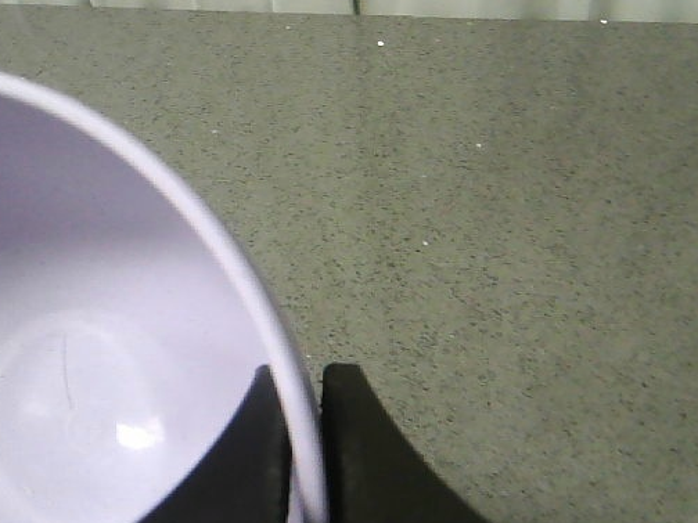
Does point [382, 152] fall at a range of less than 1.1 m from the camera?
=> yes
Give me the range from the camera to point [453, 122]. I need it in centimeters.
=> 61.1 cm
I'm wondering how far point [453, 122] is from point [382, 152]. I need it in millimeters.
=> 71 mm
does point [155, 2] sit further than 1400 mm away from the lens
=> no
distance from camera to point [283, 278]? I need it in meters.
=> 0.516 m
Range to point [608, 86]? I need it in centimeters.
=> 62.1 cm
